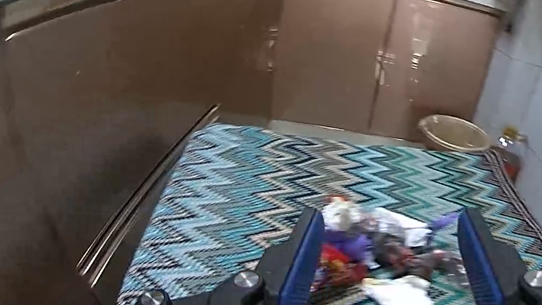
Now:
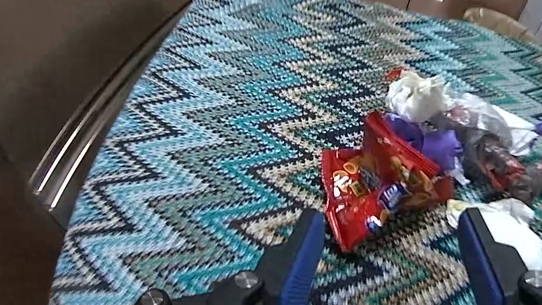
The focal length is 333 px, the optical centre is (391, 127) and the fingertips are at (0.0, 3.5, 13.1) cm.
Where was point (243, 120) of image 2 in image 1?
[233, 233]
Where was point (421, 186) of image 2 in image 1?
[341, 269]
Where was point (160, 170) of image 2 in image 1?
[182, 262]
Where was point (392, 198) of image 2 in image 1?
[319, 277]
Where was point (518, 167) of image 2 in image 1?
[410, 254]
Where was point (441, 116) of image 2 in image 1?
[356, 226]
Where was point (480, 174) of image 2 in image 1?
[387, 260]
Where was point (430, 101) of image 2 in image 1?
[346, 218]
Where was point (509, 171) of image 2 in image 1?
[403, 257]
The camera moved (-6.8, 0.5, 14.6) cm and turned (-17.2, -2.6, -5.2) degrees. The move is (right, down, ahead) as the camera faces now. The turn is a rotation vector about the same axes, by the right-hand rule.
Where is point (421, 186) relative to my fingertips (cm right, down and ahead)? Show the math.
Match in image 1: (341, 269)
Lens distortion: too large to triangulate
Depth by eye ≈ 20.1 cm
Right of the camera = (x - centre x) * depth / focal length = (421 - 391) * 20.1 / 333 = 1.8 cm
Down from the camera = (y - centre y) * depth / focal length = (186 - 127) * 20.1 / 333 = 3.6 cm
From the fingertips = (right, down, depth) - fingertips = (1.8, 3.6, 20.1) - (0.0, 3.5, 13.1) = (1.8, 0.1, 7.0) cm
Would the fingertips close on that exact spot? no
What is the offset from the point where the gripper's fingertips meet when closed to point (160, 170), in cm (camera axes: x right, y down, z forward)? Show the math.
Match in image 1: (182, 262)
Lens distortion: too large to triangulate
Depth by eye ≈ 19.5 cm
Right of the camera ≈ -16.6 cm
Down from the camera ≈ 3.1 cm
From the fingertips = (right, down, depth) - fingertips = (-16.6, 3.1, 19.5) - (0.0, 3.5, 13.1) = (-16.6, -0.4, 6.4) cm
Would the fingertips close on that exact spot? no
